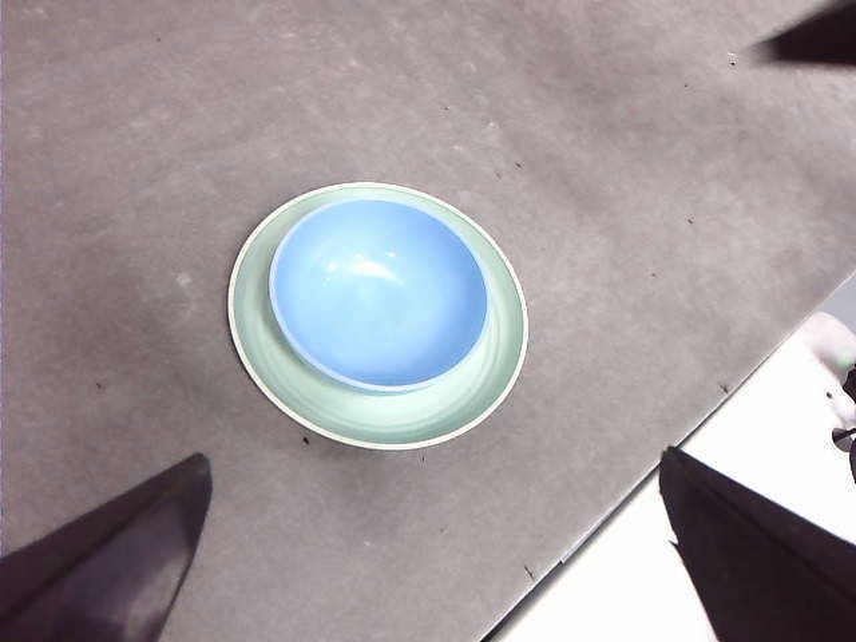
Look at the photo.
> Ignoring left-right and up-down, how far ahead of the fingers along the gripper's pointing direction is the bowl at (379, 288)?
About 311 mm
> From the wrist camera view, is the bowl at (379, 288) on the gripper's left side? Reply YES or NO.
YES
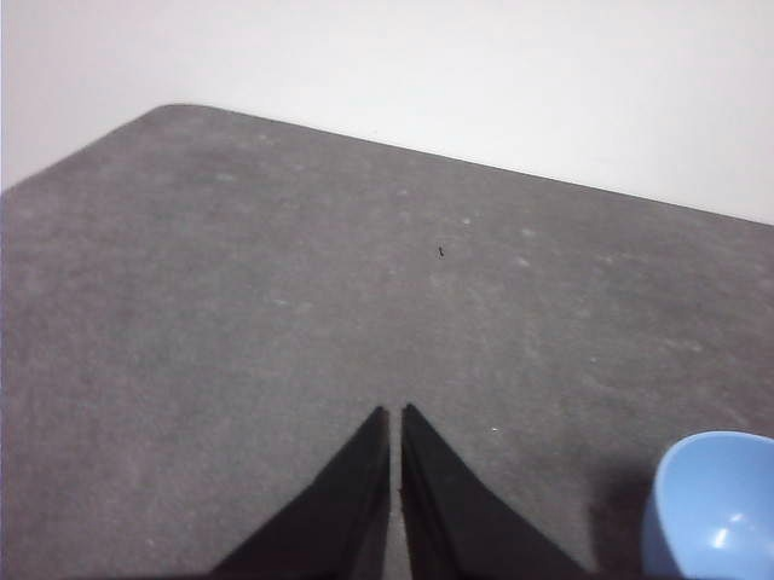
> Ignoring left-right and up-down, how far ahead of the fingers along the gripper's pointing direction is the bowl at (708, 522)?
About 103 mm
> From the wrist camera view, is the bowl on the gripper's left side? Reply YES or NO.
NO
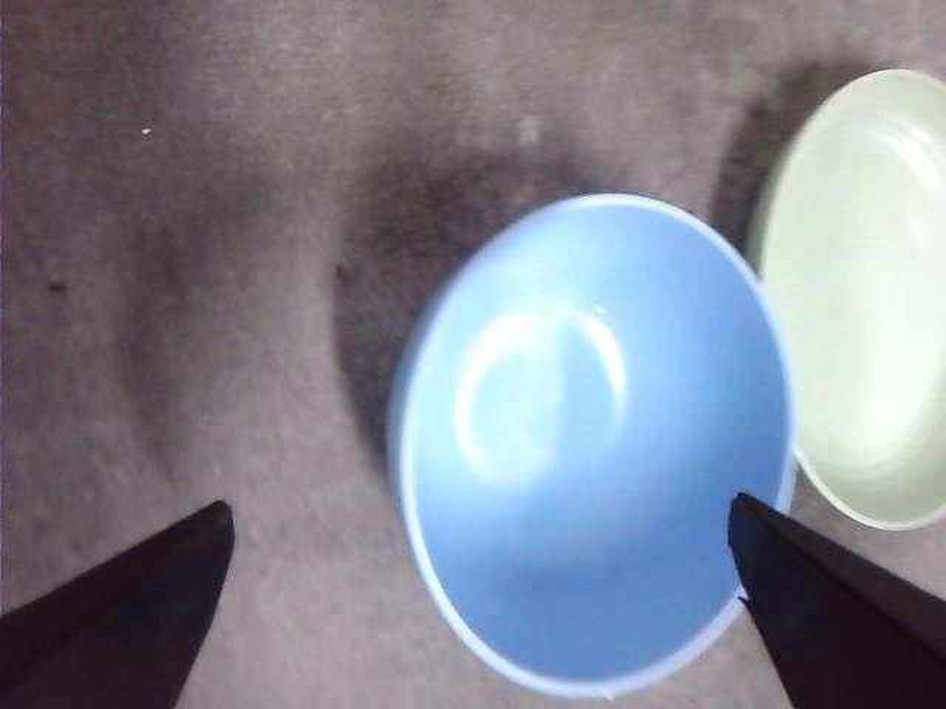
> Ignoring left-right and up-down, how far ahead of the fingers along the gripper's pointing direction is the bowl at (589, 402)?
About 119 mm
> From the wrist camera view, is the bowl at (589, 402) on the gripper's left side? Reply YES or NO.
NO
